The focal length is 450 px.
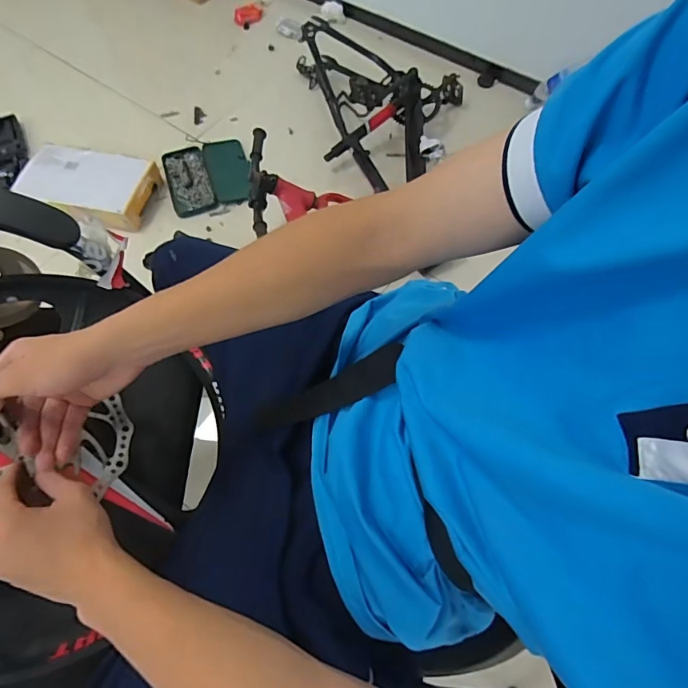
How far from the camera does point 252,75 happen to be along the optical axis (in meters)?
1.571

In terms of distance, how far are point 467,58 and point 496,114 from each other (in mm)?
247

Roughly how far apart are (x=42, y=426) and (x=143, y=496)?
7.21 inches

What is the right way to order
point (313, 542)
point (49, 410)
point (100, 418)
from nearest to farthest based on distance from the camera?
point (49, 410)
point (313, 542)
point (100, 418)

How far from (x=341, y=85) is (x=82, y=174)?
2.785 feet

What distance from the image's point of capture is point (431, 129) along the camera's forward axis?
132.9 cm

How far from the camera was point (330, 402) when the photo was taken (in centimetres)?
43.6

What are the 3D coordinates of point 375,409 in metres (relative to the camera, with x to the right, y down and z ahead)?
(0.028, 0.058, 0.400)

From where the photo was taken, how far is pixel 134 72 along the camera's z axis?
1.527 metres

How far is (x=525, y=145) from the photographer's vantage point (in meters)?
0.253

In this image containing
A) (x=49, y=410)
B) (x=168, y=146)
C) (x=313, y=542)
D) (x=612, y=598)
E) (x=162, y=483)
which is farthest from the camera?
(x=168, y=146)

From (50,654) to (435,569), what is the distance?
38.0cm

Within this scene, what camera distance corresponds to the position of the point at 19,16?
64.05 inches

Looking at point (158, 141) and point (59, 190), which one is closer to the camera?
point (59, 190)

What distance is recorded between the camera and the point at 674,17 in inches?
8.04

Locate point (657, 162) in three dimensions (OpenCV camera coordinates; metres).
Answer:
(0.140, -0.081, 0.201)

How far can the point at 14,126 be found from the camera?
56.44 inches

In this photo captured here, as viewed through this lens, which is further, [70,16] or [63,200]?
[70,16]

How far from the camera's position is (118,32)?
1.635m

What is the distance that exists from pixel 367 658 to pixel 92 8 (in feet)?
7.445

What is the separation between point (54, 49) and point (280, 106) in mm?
853

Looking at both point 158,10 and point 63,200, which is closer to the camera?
point 63,200

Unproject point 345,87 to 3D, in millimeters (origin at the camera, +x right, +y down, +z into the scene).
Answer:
(4, -844, 1478)
